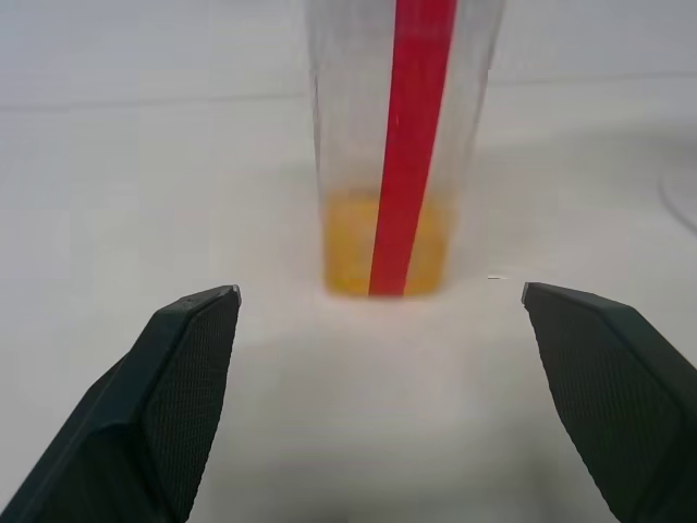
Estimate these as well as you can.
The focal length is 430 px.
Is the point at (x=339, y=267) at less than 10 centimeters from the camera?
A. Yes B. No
B.
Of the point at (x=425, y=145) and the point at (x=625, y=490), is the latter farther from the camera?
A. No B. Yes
A.
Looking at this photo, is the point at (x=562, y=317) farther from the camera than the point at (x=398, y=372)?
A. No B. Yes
A.
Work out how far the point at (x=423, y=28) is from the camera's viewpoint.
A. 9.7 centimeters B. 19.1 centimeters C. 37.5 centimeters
A.
